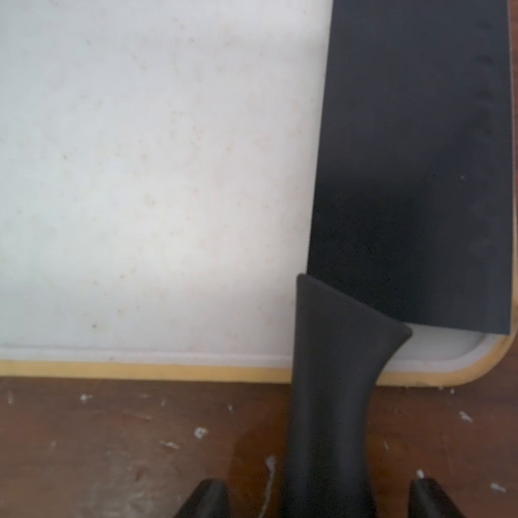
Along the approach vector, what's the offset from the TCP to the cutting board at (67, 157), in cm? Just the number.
5.9
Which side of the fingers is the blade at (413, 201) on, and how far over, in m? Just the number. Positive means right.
0.037
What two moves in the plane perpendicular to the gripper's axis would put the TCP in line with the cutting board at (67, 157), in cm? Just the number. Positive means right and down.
(-8.2, -7.7)
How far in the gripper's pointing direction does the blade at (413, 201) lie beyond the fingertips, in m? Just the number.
0.055
